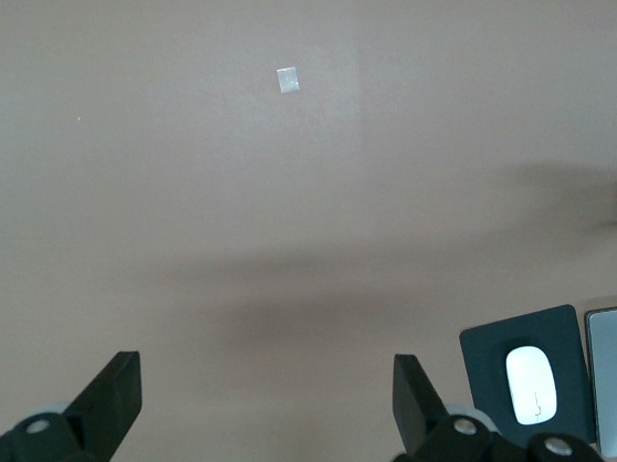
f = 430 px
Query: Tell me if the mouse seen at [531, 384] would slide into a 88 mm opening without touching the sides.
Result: yes
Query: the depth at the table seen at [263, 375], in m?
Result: Looks like 0.593 m.
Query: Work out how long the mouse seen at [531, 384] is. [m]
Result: Roughly 0.108 m.
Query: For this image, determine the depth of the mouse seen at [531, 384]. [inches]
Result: Estimated at 22.5 in.
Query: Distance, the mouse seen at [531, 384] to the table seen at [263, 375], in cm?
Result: Straight line: 36.2 cm.
